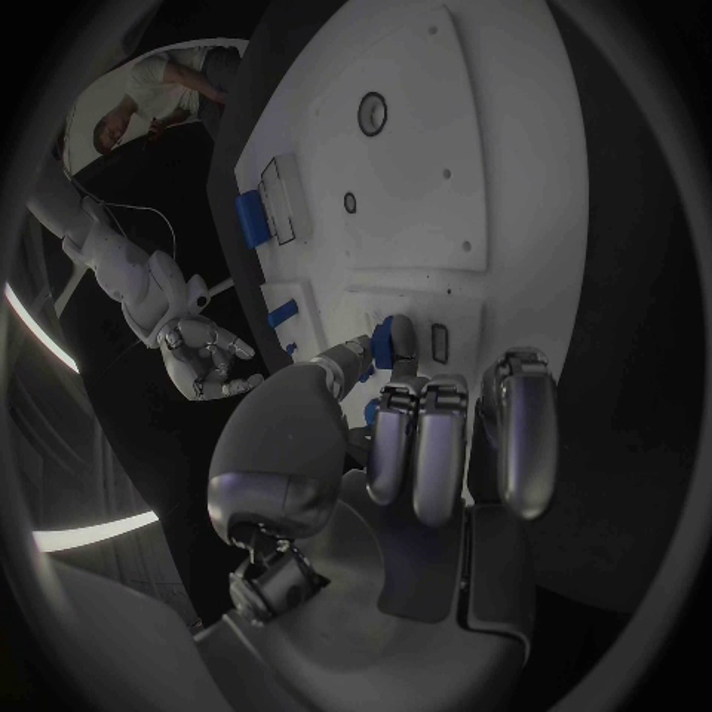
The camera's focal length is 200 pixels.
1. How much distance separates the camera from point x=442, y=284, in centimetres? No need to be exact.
Roughly 12 centimetres.
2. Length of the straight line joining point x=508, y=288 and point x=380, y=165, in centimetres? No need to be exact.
Roughly 9 centimetres.
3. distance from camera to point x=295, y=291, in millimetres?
Roughly 213 millimetres.
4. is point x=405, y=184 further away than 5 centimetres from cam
Yes.
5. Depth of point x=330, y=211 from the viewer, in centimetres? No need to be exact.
Roughly 15 centimetres.
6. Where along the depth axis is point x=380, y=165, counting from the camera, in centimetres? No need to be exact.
Roughly 10 centimetres.
